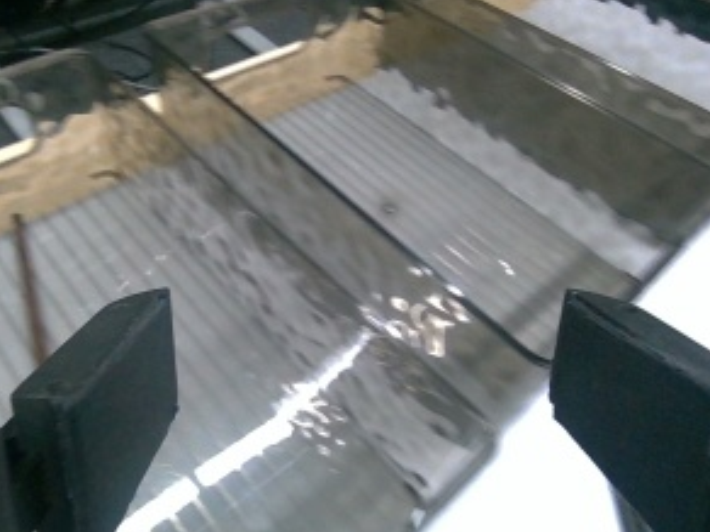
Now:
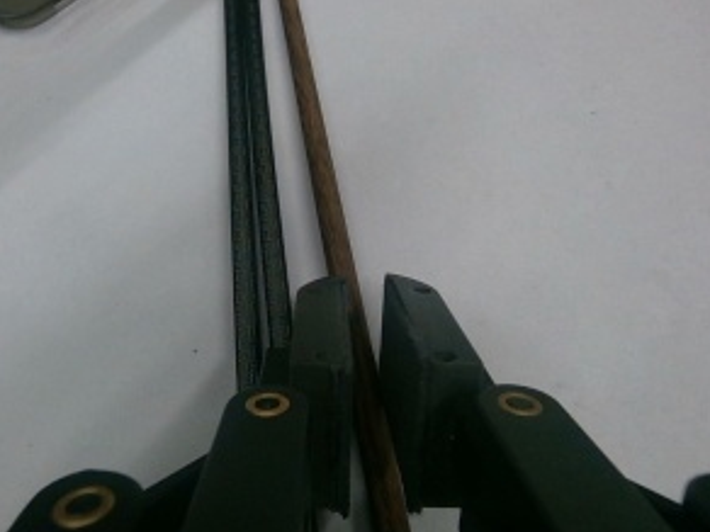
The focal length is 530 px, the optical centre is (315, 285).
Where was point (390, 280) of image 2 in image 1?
on the gripper
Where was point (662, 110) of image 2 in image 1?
out of view
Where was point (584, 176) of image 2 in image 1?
out of view
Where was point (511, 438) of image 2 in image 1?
on the gripper
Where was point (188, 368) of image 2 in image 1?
out of view
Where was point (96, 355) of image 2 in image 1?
out of view
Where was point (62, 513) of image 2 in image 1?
on the gripper
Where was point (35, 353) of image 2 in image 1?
out of view
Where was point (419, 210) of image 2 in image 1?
out of view
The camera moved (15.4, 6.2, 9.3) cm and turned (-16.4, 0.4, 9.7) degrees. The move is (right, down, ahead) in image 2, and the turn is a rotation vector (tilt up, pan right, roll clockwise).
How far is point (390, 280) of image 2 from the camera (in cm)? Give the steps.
Same point in image 1: it moves with the camera, so can't triangulate
Estimated depth ≈ 9.6 cm
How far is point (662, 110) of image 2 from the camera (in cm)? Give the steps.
Same point in image 1: out of view, so can't triangulate
Estimated depth ≈ 14.1 cm
